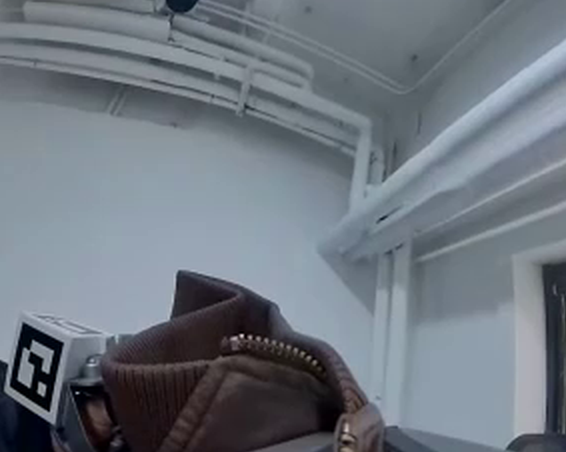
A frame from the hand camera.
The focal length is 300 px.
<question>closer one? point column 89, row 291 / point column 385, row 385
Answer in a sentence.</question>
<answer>Point column 385, row 385 is the nearer one.</answer>
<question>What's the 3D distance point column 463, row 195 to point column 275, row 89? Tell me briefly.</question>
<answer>4.1ft</answer>
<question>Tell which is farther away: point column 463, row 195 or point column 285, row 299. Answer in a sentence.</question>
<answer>That would be point column 285, row 299.</answer>
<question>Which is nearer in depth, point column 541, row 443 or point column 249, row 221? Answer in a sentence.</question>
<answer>That would be point column 541, row 443.</answer>
